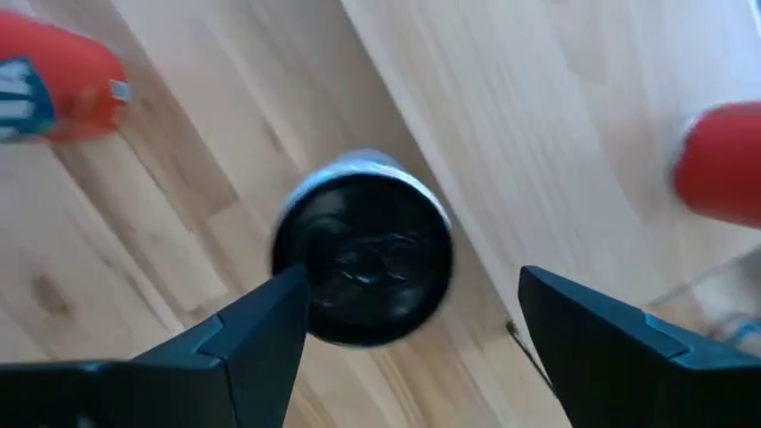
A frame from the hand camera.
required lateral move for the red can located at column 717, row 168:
Right.
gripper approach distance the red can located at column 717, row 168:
9.7 centimetres.
